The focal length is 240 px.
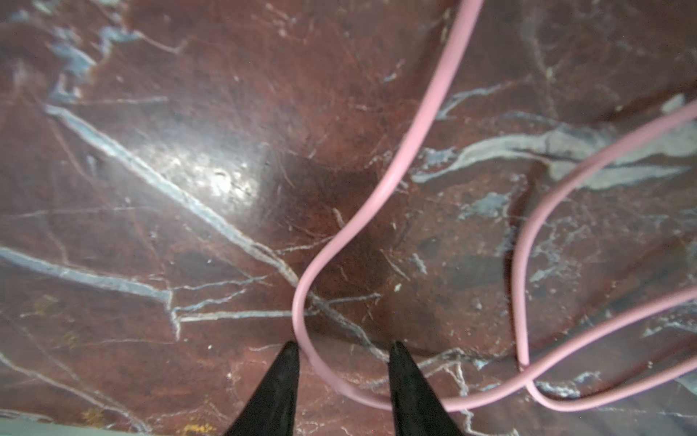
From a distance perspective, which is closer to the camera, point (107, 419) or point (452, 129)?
point (452, 129)

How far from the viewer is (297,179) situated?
0.07 m

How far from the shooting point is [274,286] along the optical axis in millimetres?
88

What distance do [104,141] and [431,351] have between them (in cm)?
13.5

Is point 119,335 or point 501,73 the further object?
point 119,335

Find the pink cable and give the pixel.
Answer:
(396, 170)

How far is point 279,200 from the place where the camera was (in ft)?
0.25

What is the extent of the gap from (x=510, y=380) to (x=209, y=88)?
167 mm

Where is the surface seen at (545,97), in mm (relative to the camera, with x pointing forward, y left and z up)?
(68, -56, 30)

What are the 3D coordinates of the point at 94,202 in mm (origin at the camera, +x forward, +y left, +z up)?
(72, 73, 3)

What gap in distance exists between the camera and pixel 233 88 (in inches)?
2.46

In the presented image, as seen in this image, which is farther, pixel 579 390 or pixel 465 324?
pixel 579 390

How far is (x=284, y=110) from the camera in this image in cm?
6.5

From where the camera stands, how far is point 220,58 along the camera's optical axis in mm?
60

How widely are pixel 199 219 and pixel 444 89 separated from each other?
3.14 inches

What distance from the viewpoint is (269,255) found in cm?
8.3

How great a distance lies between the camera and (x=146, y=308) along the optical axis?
0.09 meters
